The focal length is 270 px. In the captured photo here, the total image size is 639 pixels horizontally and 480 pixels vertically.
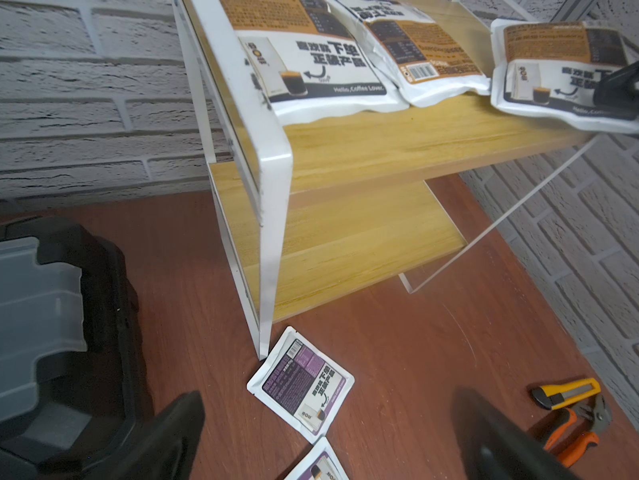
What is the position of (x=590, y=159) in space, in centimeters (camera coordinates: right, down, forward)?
(50.2, -14.0, 47.8)

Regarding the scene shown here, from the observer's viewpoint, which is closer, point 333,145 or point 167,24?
point 333,145

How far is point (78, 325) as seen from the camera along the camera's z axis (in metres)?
0.217

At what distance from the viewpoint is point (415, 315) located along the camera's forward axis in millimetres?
469

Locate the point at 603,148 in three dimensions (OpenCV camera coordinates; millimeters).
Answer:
(508, -154, 461)

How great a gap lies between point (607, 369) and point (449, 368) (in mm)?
362

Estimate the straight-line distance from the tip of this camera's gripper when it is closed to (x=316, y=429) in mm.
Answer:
317

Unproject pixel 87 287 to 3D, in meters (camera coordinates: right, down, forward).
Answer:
(-0.202, 0.039, 0.243)

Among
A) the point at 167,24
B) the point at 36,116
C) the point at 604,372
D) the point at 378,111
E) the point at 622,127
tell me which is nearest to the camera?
the point at 378,111

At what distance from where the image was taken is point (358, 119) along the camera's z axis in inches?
5.84

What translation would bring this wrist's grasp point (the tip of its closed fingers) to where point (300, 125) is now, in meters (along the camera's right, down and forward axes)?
(-0.013, -0.106, 0.041)

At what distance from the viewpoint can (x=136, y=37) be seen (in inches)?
12.47

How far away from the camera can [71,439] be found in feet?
0.615

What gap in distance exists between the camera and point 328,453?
340 millimetres

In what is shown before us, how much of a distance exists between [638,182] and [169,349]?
0.772 metres

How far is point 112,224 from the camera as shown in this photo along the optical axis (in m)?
0.443

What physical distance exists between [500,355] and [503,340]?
31 millimetres

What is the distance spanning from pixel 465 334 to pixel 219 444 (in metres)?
0.418

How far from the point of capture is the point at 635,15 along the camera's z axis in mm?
409

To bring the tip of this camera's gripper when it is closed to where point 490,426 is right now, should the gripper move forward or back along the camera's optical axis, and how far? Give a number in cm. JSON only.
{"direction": "back", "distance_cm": 2.2}

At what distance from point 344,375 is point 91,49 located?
48.7 centimetres

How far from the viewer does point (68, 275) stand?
228mm

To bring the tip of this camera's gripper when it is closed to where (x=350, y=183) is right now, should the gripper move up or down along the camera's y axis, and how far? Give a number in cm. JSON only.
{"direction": "up", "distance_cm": 7.7}

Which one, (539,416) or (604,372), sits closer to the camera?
(539,416)

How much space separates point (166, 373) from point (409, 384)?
348 mm

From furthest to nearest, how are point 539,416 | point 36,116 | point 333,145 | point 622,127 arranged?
point 539,416 > point 36,116 > point 622,127 > point 333,145

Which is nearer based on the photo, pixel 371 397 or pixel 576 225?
pixel 371 397
